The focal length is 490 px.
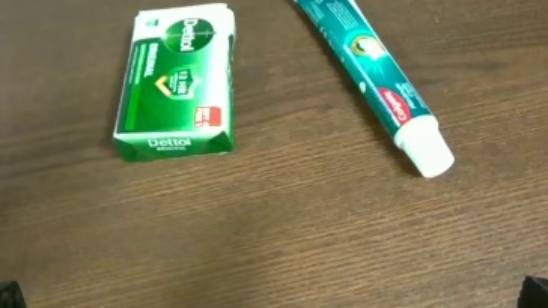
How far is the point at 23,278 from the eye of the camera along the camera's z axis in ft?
0.742

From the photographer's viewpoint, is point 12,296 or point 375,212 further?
point 375,212

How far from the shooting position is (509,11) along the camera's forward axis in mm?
292

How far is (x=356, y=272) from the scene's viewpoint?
217 millimetres

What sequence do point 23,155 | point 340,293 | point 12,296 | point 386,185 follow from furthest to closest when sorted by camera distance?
point 23,155, point 386,185, point 340,293, point 12,296

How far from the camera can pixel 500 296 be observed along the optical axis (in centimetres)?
20.7

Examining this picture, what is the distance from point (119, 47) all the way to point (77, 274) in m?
0.144

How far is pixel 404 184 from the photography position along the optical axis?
0.778 feet

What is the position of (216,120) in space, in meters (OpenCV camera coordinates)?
(-0.028, -0.016, 0.234)

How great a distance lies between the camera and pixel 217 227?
0.763 ft

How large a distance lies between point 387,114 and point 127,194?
135 millimetres

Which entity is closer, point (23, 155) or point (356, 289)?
point (356, 289)

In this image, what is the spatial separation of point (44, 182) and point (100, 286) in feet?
0.225

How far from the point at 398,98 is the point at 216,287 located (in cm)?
12.4

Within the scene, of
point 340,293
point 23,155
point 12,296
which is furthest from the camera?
point 23,155

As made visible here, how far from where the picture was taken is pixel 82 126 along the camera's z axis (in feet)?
0.887

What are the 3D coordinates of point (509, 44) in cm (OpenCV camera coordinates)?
(13.4, -6.3, 27.8)

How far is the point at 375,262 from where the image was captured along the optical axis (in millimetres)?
219

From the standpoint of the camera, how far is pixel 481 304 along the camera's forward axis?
20.6cm

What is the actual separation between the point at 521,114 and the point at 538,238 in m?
0.067

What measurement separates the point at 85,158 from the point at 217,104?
0.081 meters

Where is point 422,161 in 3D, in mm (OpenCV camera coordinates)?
(69, 3, 229)

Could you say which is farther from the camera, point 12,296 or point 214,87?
point 214,87
